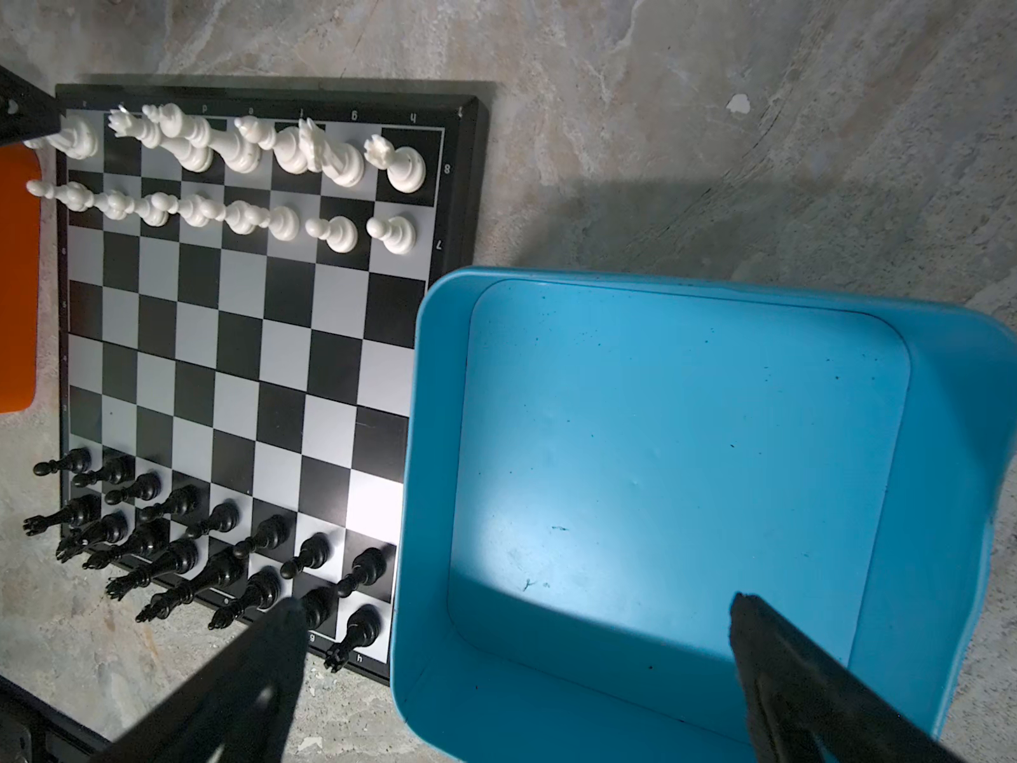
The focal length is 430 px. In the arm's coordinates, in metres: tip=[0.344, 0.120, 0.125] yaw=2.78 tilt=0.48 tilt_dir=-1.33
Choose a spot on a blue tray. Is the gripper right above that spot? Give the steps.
Blue tray: pixel (674, 443)
Spot straight below the gripper: (580, 469)
Offset right in the image ≈ 0.042 m
Offset up in the image ≈ 0.015 m
Image right, in the arm's axes = (cos(yaw), sin(yaw)) = (cos(2.78), sin(2.78)) = (-0.935, 0.354)
Image up, in the arm's axes = (-sin(yaw), cos(yaw)) = (-0.354, -0.935)
Move = offset right * image right + offset up * image up = 0.042 * (-0.935, 0.354) + 0.015 * (-0.354, -0.935) = (-0.045, 0.001) m
Goal = tip + move = (0.344, 0.120) + (-0.045, 0.001) = (0.299, 0.121) m
Length of the move = sqrt((-0.045)^2 + 0.001^2) = 0.045 m
Lined up (within 0.02 m)? 0.045 >= 0.02, so no
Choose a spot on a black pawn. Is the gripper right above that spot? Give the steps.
Black pawn: pixel (314, 552)
Spot straight below the gripper: (580, 469)
Offset right in the image ≈ -0.140 m
Offset up in the image ≈ -0.048 m
Image right, in the arm's axes = (cos(yaw), sin(yaw)) = (cos(2.78), sin(2.78)) = (-0.935, 0.354)
Image up, in the arm's axes = (-sin(yaw), cos(yaw)) = (-0.354, -0.935)
Move = offset right * image right + offset up * image up = -0.140 * (-0.935, 0.354) + (-0.048) * (-0.354, -0.935) = (0.148, -0.005) m
Goal = tip + move = (0.344, 0.120) + (0.148, -0.005) = (0.492, 0.115) m
Length of the move = sqrt(0.148^2 + (-0.005)^2) = 0.148 m
Lined up (within 0.02 m)? 0.148 >= 0.02, so no
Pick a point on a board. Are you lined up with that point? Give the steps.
Board: pixel (238, 345)
Spot straight below the gripper: (580, 469)
Offset right in the image ≈ -0.190 m
Offset up in the image ≈ 0.056 m
Image right, in the arm's axes = (cos(yaw), sin(yaw)) = (cos(2.78), sin(2.78)) = (-0.935, 0.354)
Image up, in the arm's axes = (-sin(yaw), cos(yaw)) = (-0.354, -0.935)
Move = offset right * image right + offset up * image up = -0.190 * (-0.935, 0.354) + 0.056 * (-0.354, -0.935) = (0.158, -0.120) m
Goal = tip + move = (0.344, 0.120) + (0.158, -0.120) = (0.502, 0.000) m
Length of the move = sqrt(0.158^2 + (-0.120)^2) = 0.198 m
Lined up (within 0.02 m)? 0.198 >= 0.02, so no
